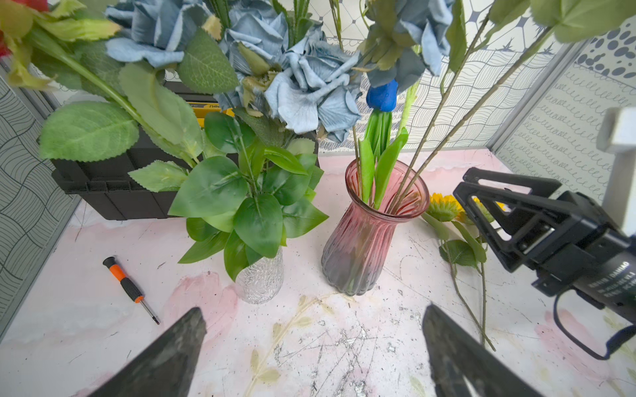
Moving straight along its axis, the tool tip reaches the level of the orange-handled screwdriver at pixel [109, 262] after 0.217m.
With respect to the gripper tips, the lateral displacement of the pink vase at pixel [354, 252] is 0.057m to the right.
With the gripper as reference, the orange-handled screwdriver at pixel [109, 262] sits to the left.
In this image, the depth of the pink vase at pixel [354, 252] is roughly 0.313m.
